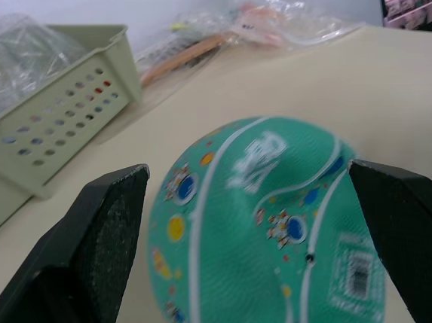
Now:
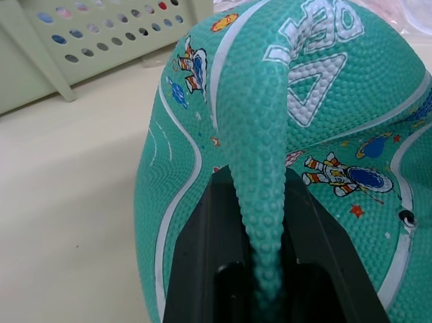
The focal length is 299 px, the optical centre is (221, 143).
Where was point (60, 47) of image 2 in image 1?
[27, 158]
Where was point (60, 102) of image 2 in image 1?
[39, 202]
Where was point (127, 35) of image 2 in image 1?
[77, 125]
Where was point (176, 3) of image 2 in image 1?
[109, 84]
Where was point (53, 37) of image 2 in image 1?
[19, 152]
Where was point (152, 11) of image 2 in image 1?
[92, 98]
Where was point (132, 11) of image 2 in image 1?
[76, 105]
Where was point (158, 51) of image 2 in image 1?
[105, 127]
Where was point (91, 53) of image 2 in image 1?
[53, 152]
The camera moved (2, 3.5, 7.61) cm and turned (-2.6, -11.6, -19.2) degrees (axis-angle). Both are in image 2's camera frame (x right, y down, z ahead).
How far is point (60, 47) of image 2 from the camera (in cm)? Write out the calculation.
In image 1: (27, 158)
Lens distortion: small
With the camera's turn undone = (27, 158) rotated by (2.6, 11.6, 19.2) degrees = (110, 95)
Disparity in x = 110 - 60 = 50 px
Pixels from centre = 110 - 221 = -111 px
Depth = (focal length × move right - pixels from centre × move ahead) / disparity = (299 × 2 - (-111) × 7.61) / 50 = (598 - (-844.71)) / 50 = 1442.71 / 50 = 28.9 cm
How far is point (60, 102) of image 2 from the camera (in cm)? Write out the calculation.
In image 1: (39, 202)
Lens distortion: small
With the camera's turn undone = (39, 202) rotated by (2.6, 11.6, 19.2) degrees = (107, 136)
Disparity in x = 107 - 60 = 47 px
Pixels from centre = 107 - 221 = -114 px
Depth = (focal length × move right - pixels from centre × move ahead) / disparity = (299 × 2 - (-114) × 7.61) / 47 = (598 - (-867.54)) / 47 = 1465.54 / 47 = 31.2 cm
